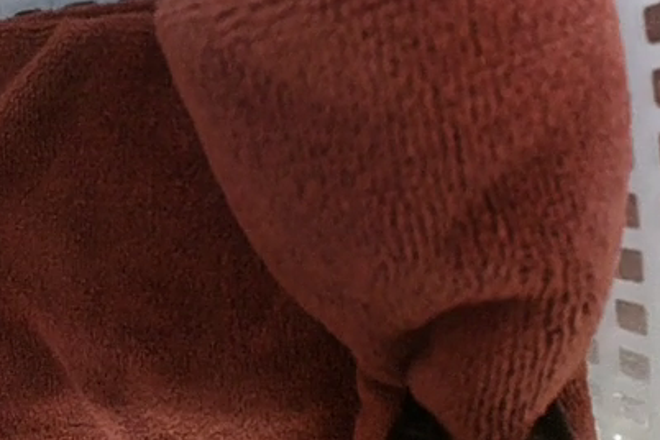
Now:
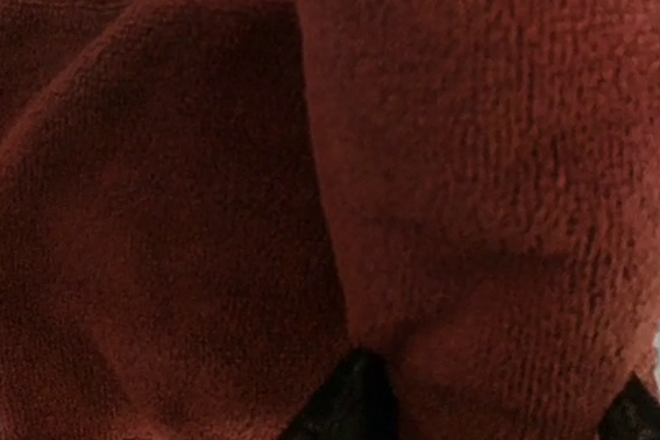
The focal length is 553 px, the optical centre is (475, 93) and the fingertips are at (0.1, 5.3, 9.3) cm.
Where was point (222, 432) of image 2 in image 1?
[155, 415]
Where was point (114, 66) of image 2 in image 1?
[40, 86]
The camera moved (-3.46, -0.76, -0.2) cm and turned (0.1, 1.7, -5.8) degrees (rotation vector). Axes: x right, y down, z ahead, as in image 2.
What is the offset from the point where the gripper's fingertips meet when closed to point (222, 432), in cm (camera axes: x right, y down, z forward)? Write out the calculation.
Same point in image 1: (155, 415)
Lens distortion: too large to triangulate
Depth by eye ≈ 9.9 cm
Right of the camera ≈ -5.7 cm
Down from the camera ≈ 7.6 cm
From the fingertips = (right, down, depth) - fingertips = (-5.7, 7.6, 9.9) - (0.1, 5.3, 9.3) = (-5.8, 2.3, 0.6) cm
Between the fingers? no
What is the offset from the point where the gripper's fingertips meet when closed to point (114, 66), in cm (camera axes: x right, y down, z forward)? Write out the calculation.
Same point in image 1: (40, 86)
Lens distortion: too large to triangulate
Depth by eye ≈ 9.7 cm
Right of the camera ≈ -7.4 cm
Down from the camera ≈ -0.5 cm
From the fingertips = (right, down, depth) - fingertips = (-7.4, -0.5, 9.7) - (0.1, 5.3, 9.3) = (-7.5, -5.8, 0.4) cm
Between the fingers? no
